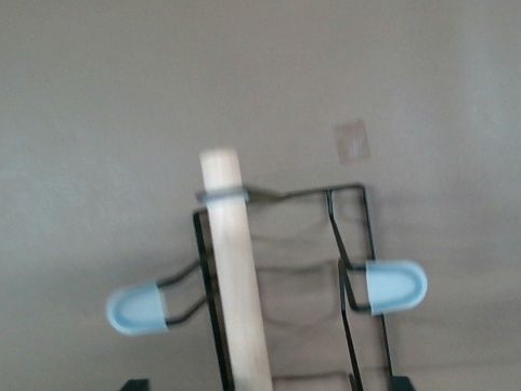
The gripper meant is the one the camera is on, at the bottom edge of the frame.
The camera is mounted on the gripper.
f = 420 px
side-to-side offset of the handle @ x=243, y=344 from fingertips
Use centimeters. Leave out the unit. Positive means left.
+1.2
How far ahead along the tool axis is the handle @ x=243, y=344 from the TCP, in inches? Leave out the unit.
0.5
